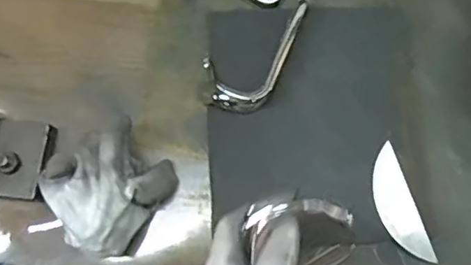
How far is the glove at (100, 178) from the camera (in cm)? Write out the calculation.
Opposite edges: (78, 248), (168, 160)
Actual size ≈ 9.6 cm
Size in the image = √((168 - 78)² + (248 - 160)²) = 126 px
Focal length ≈ 560 px
Distance = focal length · actual size / size in the image = 560 · 9.6 / 126 = 42.7 cm
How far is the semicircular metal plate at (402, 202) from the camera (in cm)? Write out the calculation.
Opposite edges: (387, 140), (436, 264)
Actual size ≈ 10.8 cm
Size in the image = √((436 - 387)² + (264 - 140)²) = 133 px
Distance = focal length · actual size / size in the image = 560 · 10.8 / 133 = 45.5 cm
